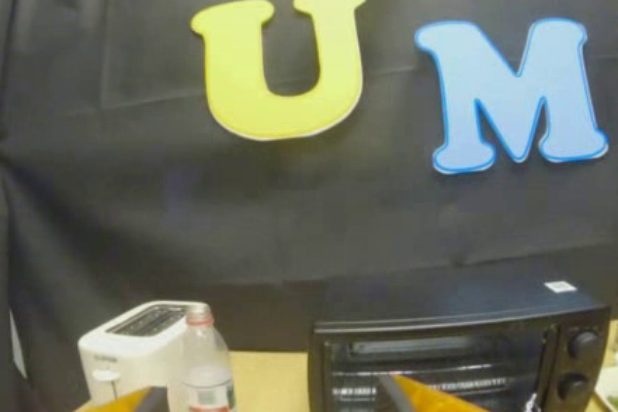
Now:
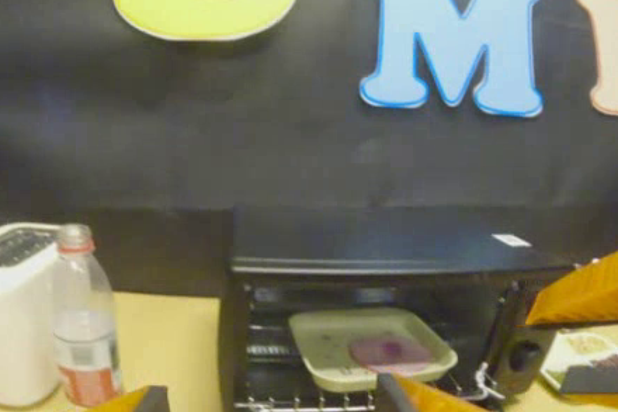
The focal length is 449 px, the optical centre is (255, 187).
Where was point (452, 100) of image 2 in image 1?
[520, 156]
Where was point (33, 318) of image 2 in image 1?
[168, 372]
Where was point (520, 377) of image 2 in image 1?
[569, 404]
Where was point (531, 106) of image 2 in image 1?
[597, 147]
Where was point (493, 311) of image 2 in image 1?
[539, 350]
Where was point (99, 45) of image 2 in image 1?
[203, 148]
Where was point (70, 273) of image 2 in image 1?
[197, 339]
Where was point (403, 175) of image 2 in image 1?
[483, 231]
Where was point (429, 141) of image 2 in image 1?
[503, 198]
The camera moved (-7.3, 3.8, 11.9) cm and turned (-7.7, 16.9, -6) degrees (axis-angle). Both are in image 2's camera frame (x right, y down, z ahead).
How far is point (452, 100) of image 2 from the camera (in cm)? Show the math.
In image 1: (520, 156)
Lens distortion: too large to triangulate
Depth ≈ 70.9 cm
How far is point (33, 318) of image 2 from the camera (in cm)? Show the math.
In image 1: (168, 372)
Lens distortion: too large to triangulate
Depth ≈ 40.4 cm
